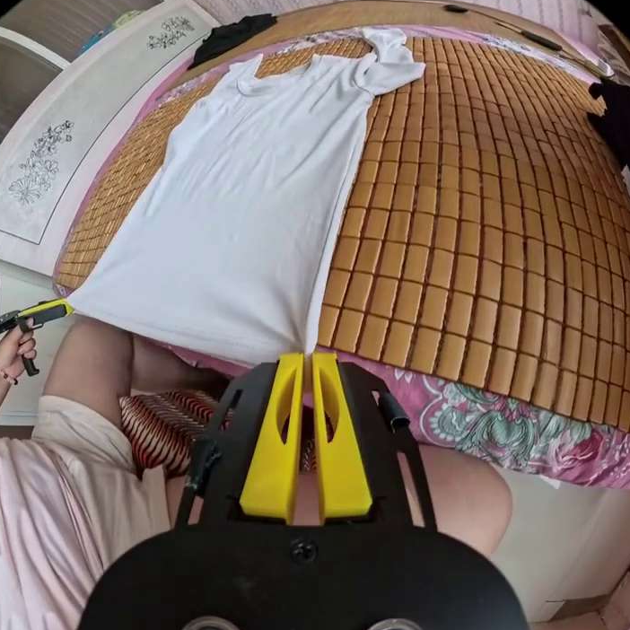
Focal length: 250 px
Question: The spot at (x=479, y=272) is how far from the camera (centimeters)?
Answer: 20.1 cm.

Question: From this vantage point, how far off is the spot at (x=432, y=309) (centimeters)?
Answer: 20.7 cm.

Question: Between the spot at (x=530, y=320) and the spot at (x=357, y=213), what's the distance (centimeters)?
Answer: 19.9 cm.

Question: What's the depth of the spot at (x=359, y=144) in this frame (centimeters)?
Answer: 28.5 cm.

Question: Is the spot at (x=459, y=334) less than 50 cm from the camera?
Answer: Yes.

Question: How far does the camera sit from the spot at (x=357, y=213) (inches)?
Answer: 10.3 in.

